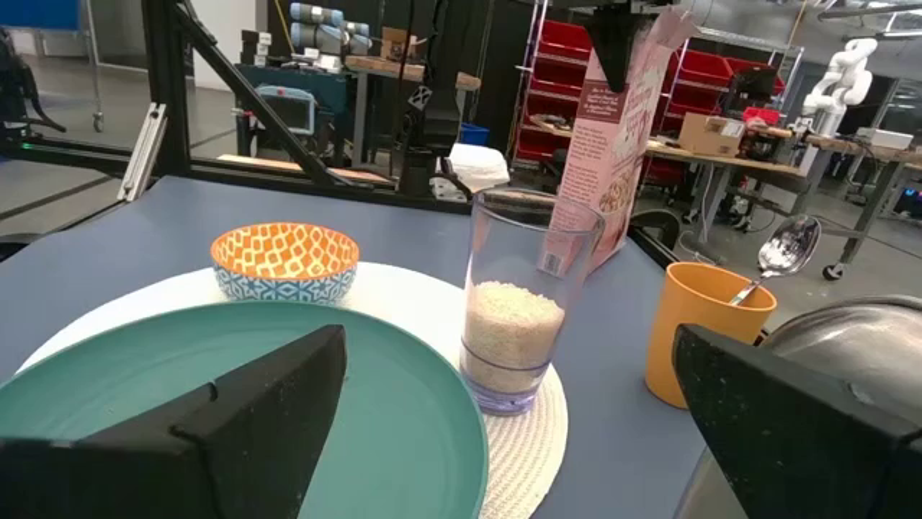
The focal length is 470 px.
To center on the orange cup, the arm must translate right.
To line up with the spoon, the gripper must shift right.
